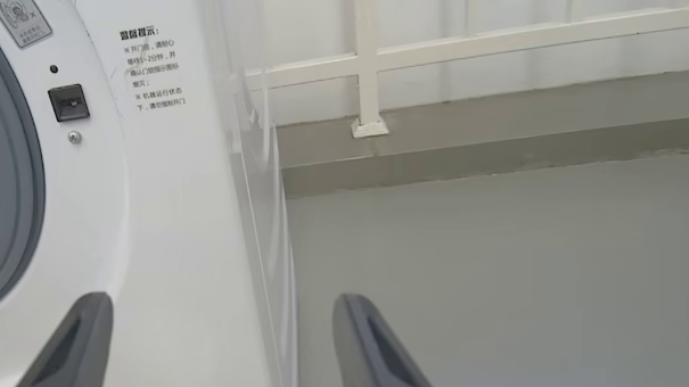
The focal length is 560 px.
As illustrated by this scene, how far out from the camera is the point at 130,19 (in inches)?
11.14

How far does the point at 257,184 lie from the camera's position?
17.22 inches

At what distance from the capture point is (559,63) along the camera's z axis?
4.188 ft

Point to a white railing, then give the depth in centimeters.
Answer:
(557,27), 115.6 centimeters

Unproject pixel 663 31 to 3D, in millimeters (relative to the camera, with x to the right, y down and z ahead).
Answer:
(572, -296, 1183)

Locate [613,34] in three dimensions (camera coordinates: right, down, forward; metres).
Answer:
(0.483, -0.291, 1.172)

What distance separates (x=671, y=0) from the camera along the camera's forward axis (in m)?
1.18

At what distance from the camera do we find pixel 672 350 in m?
0.73

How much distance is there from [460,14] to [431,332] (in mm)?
654

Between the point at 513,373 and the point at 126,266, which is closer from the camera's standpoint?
the point at 126,266

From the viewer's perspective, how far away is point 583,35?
1.17 m

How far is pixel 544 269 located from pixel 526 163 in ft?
1.02

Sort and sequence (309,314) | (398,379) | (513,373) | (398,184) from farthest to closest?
(398,184) > (309,314) > (513,373) > (398,379)

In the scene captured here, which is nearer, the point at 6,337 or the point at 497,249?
the point at 6,337

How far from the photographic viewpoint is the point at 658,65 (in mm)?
1299

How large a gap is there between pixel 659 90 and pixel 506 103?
0.28 m

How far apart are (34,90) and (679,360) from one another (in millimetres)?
732

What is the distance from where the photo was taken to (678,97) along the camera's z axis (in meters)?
1.21
